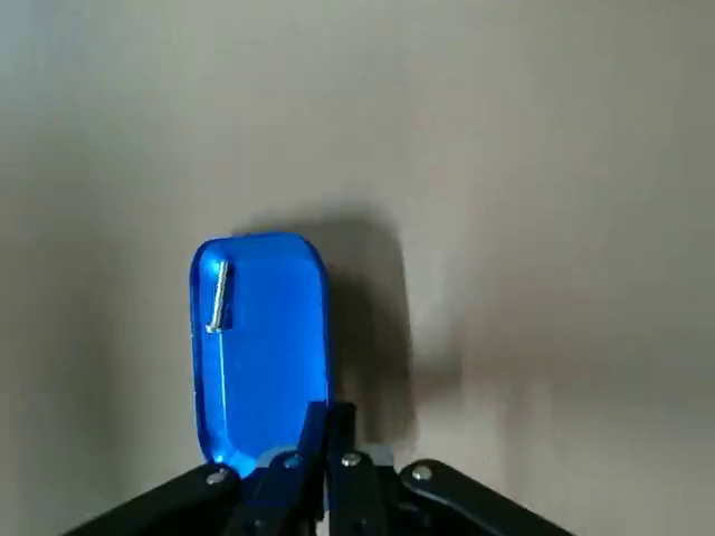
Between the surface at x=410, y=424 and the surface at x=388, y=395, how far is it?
Straight-line distance, the surface at x=388, y=395 to the surface at x=410, y=424: 1.4 centimeters.

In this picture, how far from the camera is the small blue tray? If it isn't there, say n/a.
The camera sees the small blue tray at a depth of 16.8 centimeters.

